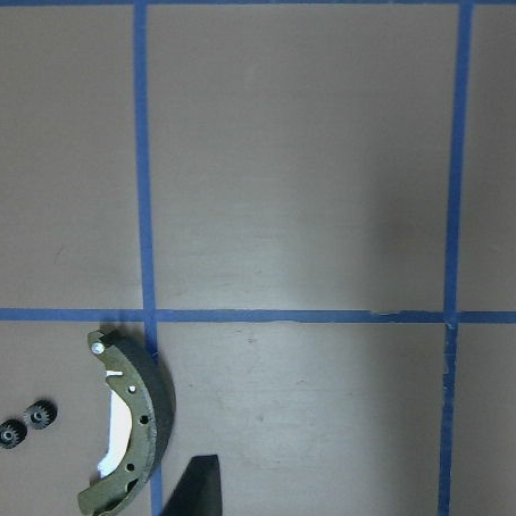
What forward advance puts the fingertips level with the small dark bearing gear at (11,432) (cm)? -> 25.8 cm.
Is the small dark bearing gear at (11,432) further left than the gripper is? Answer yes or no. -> Yes.
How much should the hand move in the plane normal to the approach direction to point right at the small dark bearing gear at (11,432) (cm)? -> Left 28.1 cm / down 10.2 cm.
